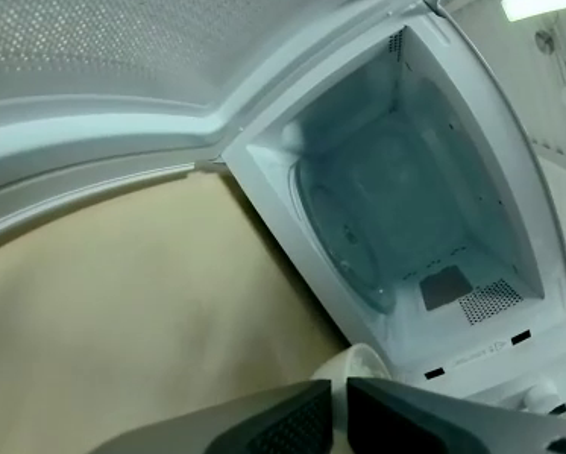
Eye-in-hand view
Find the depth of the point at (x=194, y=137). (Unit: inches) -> 7.1 inches
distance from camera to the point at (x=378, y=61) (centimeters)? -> 19.2 centimeters
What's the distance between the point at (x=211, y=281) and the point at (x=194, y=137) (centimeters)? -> 11.2 centimeters
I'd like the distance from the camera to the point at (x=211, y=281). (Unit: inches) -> 6.9 inches
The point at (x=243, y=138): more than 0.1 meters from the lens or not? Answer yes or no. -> yes
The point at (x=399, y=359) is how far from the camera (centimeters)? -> 20.6 centimeters
